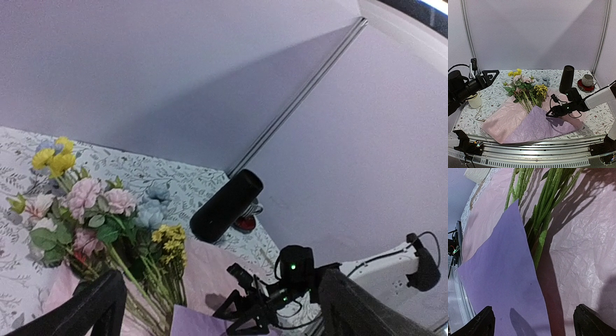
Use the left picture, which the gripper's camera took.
<question>For my lab report, what is the width of the vase at (x=226, y=206)?
(1) 14.6 centimetres
(2) 8.1 centimetres</question>
<answer>(2)</answer>
<question>Which of the vase at (x=226, y=206) and the flowers at (x=98, y=217) is the camera farther from?
(1) the flowers
(2) the vase</question>
<answer>(2)</answer>
<question>Report the point-to-point distance between the flowers at (x=98, y=217) and the vase at (x=226, y=206).
(1) 17.6 centimetres
(2) 55.9 centimetres
(3) 99.7 centimetres
(4) 31.4 centimetres</question>
<answer>(4)</answer>
<question>Okay, and how long is the vase at (x=226, y=206)?
(1) 38.3 centimetres
(2) 22.3 centimetres
(3) 13.0 centimetres</question>
<answer>(2)</answer>
